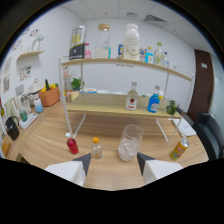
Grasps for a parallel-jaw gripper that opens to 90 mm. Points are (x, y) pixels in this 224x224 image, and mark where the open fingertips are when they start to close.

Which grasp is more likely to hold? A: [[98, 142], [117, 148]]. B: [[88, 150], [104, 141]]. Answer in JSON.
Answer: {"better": "B", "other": "finger_hits_object"}

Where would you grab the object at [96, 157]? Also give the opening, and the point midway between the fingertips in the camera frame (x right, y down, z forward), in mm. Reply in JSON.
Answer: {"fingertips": [[87, 143], [105, 149]], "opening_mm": 69, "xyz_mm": [-53, 112, 271]}

